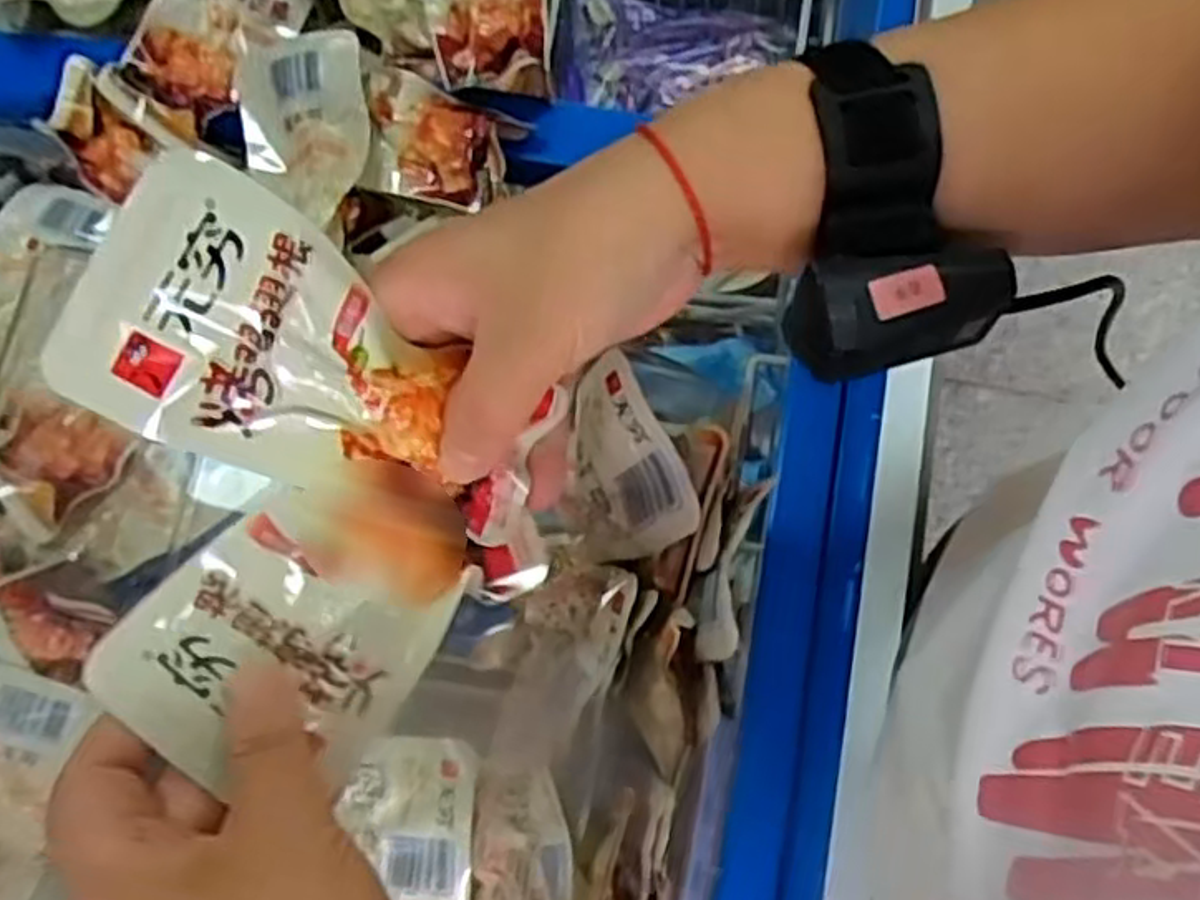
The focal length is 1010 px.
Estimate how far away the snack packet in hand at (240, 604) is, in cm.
30.6
